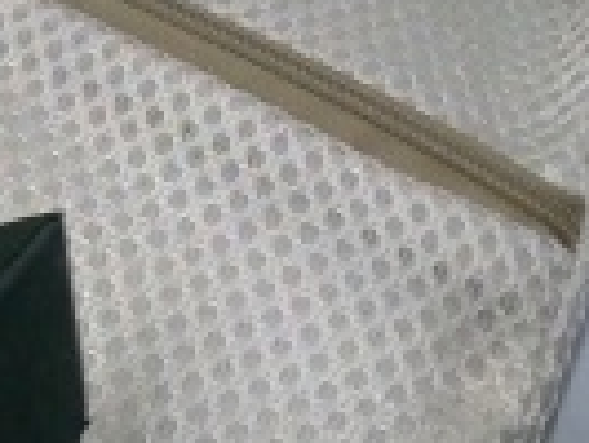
The surface at [2, 112] sits 13 centimetres from the camera.
By my estimate, the surface at [148, 166] is 13 centimetres from the camera.
The estimated depth of the surface at [174, 28] from the camera is 14 centimetres.
The camera's distance to the surface at [2, 95] comes out to 13 centimetres.
The segment joining the surface at [148, 166] and the surface at [174, 28] has a length of 2 centimetres.
The camera's distance to the surface at [569, 228] comes out to 13 centimetres.
